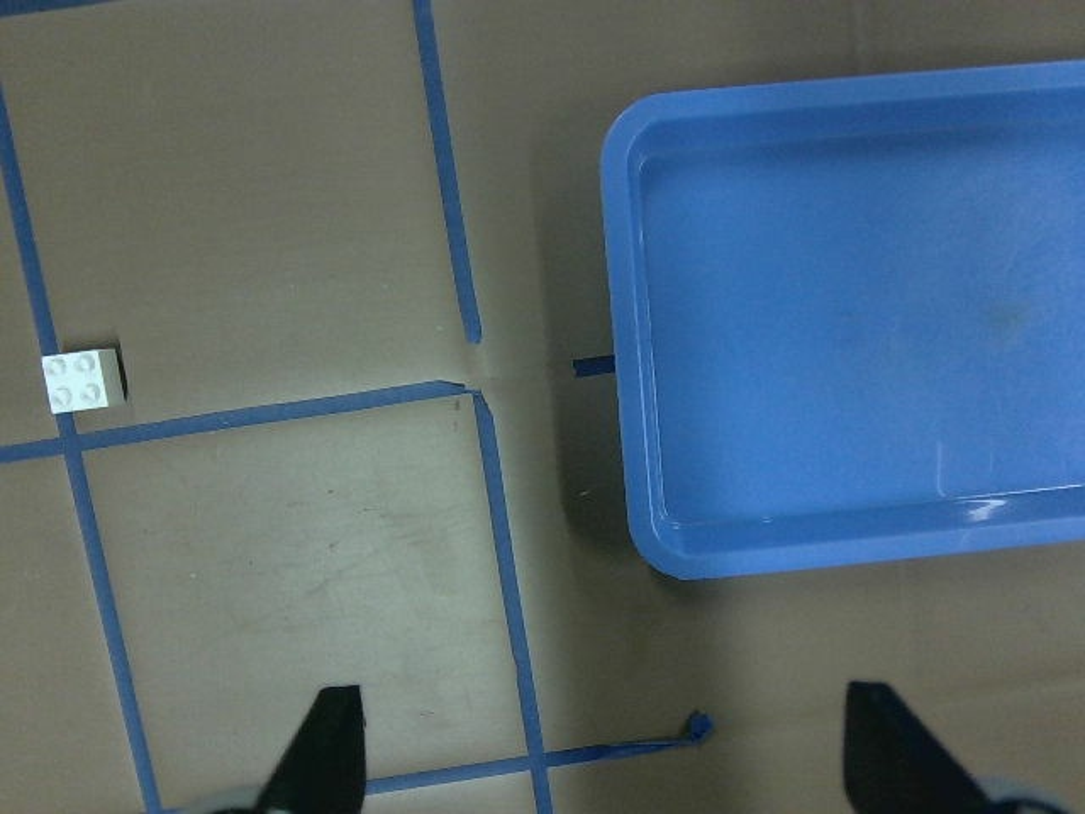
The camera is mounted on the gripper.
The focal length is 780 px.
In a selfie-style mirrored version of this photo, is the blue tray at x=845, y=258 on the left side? Yes
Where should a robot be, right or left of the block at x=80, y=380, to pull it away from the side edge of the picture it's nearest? Right
